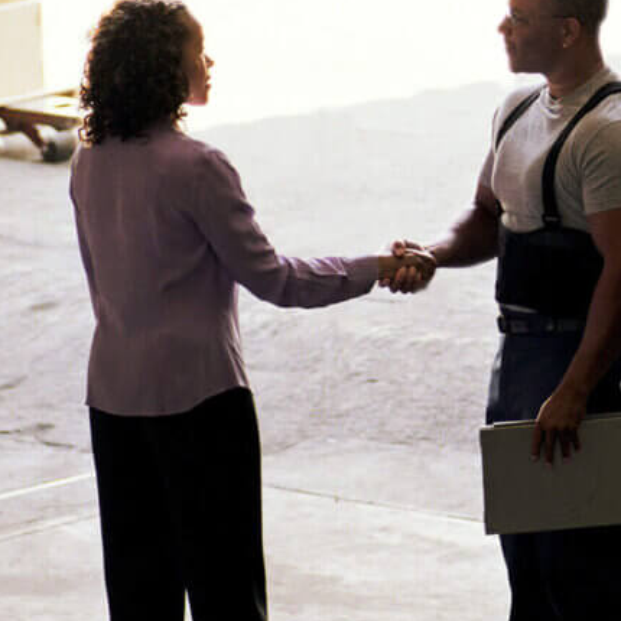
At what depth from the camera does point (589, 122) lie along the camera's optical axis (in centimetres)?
934

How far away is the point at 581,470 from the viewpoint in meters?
9.19

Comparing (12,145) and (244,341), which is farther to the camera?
(12,145)

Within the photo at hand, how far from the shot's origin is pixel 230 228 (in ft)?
30.1

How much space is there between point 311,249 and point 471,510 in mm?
6033

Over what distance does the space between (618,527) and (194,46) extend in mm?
1445

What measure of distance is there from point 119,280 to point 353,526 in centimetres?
461

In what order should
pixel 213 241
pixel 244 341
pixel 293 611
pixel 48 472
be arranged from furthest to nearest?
pixel 244 341 → pixel 48 472 → pixel 293 611 → pixel 213 241

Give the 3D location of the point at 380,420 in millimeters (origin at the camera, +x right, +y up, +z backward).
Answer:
(257, -405, -15978)

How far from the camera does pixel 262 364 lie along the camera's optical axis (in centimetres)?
1727

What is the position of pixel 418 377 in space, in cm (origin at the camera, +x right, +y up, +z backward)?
(42, -26, -1692)

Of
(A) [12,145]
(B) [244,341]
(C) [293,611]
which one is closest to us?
(C) [293,611]

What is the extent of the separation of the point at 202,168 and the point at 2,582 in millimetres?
3982

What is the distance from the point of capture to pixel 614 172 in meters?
9.22

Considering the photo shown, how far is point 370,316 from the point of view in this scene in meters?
18.4

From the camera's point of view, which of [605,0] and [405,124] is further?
[405,124]

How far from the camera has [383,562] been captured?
13.2 metres

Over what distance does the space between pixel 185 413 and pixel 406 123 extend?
15.9 metres

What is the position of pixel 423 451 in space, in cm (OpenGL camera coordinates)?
(40, -49, -1529)

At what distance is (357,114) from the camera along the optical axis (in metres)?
25.6

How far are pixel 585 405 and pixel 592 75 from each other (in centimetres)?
82

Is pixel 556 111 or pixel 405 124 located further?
pixel 405 124

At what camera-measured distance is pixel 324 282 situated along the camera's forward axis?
963cm
